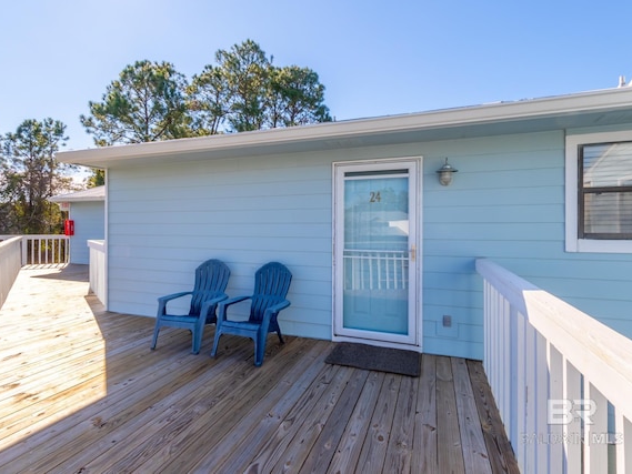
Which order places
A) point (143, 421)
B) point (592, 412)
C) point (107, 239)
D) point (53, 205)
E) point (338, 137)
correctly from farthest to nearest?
point (53, 205) > point (107, 239) > point (338, 137) > point (143, 421) > point (592, 412)

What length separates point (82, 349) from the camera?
10.5 feet

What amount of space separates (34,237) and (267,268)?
9195 mm

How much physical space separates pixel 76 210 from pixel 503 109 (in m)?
11.1

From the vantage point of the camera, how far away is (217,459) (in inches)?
68.7

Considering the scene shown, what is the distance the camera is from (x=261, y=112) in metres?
11.5

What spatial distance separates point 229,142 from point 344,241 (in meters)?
1.65

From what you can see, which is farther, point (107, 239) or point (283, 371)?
point (107, 239)

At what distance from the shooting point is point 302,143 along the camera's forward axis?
3266 mm

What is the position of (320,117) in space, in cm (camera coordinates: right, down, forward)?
(15, -441, 1170)

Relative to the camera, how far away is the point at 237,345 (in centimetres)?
345

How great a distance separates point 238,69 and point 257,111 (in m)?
1.76

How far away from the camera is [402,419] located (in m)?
2.16

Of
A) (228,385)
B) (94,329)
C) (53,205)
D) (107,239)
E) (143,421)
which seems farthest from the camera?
(53,205)

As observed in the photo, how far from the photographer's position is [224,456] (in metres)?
1.76

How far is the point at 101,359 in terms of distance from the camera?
298 centimetres

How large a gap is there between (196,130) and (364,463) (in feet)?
42.1

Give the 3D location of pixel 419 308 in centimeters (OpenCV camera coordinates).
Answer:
(106, 73, 330)

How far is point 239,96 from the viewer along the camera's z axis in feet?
38.1

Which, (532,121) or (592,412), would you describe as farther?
(532,121)

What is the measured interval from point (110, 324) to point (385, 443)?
3.76 m

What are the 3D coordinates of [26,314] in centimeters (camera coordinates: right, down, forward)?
(-405, 108, 431)
